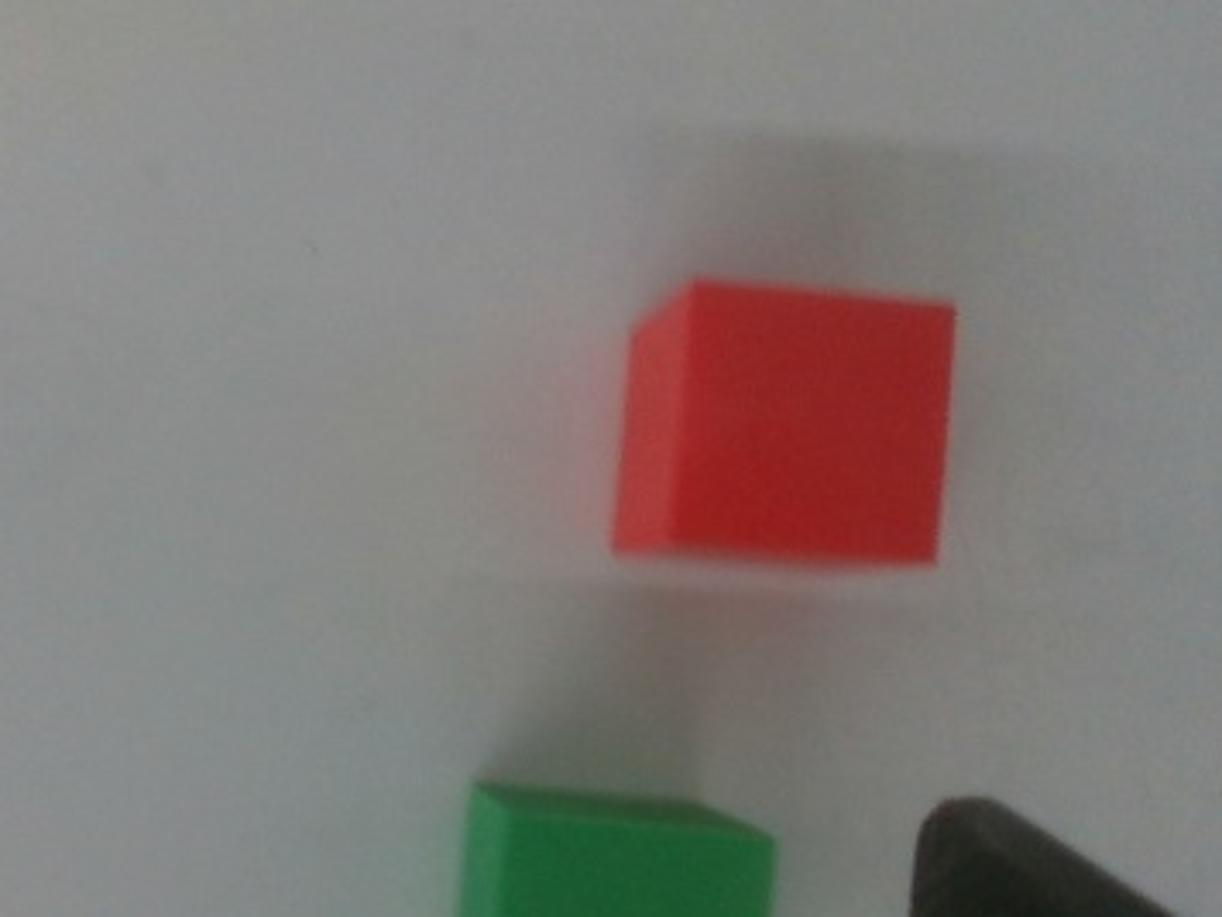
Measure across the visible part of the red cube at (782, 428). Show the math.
Physical size ≈ 5.1 cm
Edges: (772, 566), (793, 285)
Size in pixels = √((793 − 772)² + (566 − 285)²) = 282 px
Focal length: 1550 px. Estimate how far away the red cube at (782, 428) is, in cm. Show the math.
Distance from the camera = focal length × physical size ÷ size in pixels = 1550 × 5.1 ÷ 282 = 28.0 cm
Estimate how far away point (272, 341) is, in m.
0.329
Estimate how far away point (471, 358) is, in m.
0.332
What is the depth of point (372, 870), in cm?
32.2
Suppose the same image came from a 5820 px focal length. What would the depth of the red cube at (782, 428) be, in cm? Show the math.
Distance from the camera = focal length × physical size ÷ size in pixels = 5820 × 5.1 ÷ 282 = 105.3 cm
